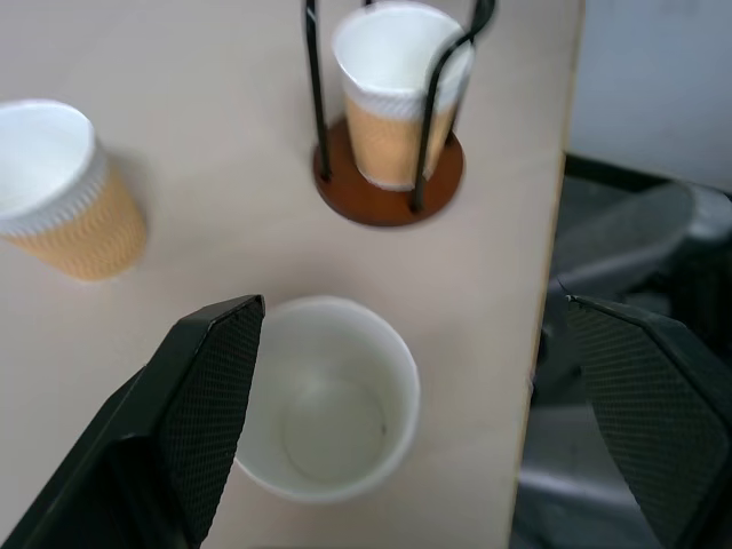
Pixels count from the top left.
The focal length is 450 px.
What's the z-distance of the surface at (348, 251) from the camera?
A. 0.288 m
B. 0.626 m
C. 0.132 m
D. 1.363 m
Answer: A.
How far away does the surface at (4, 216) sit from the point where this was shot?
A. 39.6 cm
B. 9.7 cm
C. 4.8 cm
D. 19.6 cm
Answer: D.
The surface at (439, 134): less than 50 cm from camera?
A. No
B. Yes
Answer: B.
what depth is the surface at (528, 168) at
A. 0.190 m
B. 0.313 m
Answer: B.
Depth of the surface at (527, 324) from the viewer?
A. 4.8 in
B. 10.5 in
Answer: B.
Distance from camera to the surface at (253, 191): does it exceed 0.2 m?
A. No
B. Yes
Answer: B.
